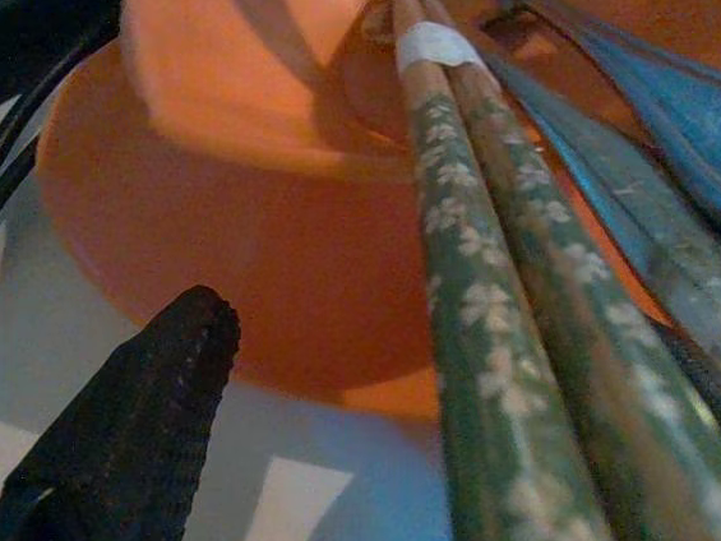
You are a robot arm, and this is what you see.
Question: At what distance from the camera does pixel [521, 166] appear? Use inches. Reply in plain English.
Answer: The distance between the lens and pixel [521, 166] is 2.6in.

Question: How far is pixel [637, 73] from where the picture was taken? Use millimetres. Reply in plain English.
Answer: The camera sees pixel [637, 73] at a depth of 103mm.

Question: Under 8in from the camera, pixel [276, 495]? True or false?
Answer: true

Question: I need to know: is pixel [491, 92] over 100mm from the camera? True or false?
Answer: false

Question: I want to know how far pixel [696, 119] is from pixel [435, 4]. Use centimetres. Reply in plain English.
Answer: Going straight from pixel [696, 119] to pixel [435, 4] covers 5.4cm.

